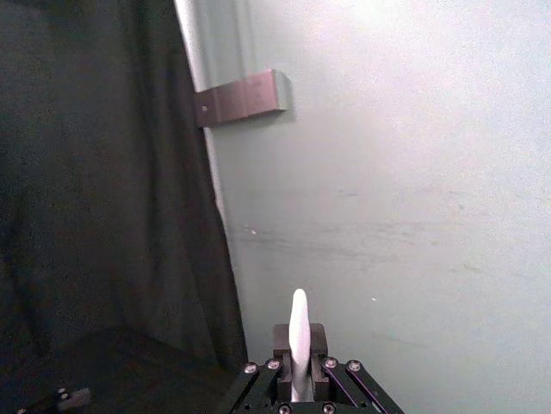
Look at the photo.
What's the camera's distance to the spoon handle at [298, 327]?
14.5 centimeters

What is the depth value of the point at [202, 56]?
88.9 centimeters

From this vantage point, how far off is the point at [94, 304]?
84.3 centimeters

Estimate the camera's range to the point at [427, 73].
60.3 centimeters

